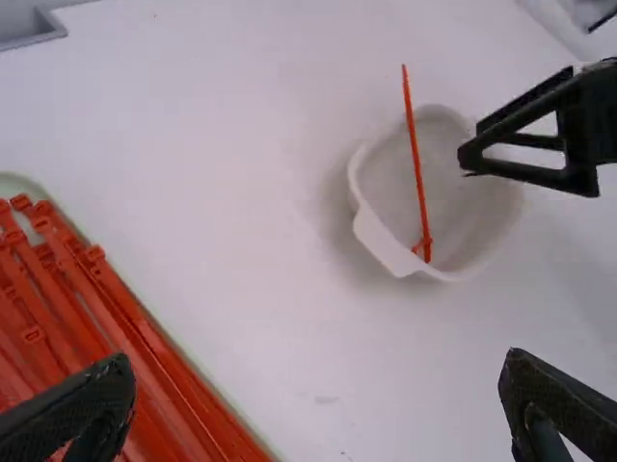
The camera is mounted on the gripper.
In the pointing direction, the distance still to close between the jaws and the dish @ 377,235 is 18.2 centimetres.
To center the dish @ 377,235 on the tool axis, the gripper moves 4.5 centimetres to the right and 5.1 centimetres down.
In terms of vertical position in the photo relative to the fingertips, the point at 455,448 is further down.
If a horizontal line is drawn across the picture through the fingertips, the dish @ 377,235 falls above it.
